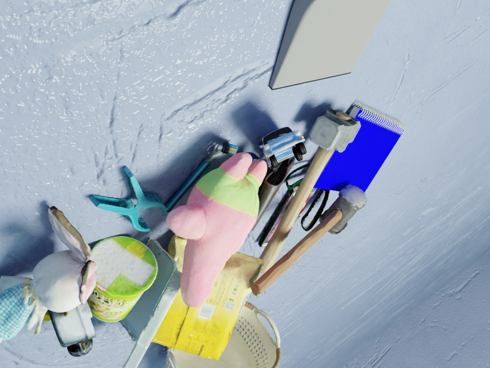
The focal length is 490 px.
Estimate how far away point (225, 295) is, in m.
0.801
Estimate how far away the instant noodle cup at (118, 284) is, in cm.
72.1
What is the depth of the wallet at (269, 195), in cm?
81.6
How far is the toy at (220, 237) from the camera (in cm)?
70.7
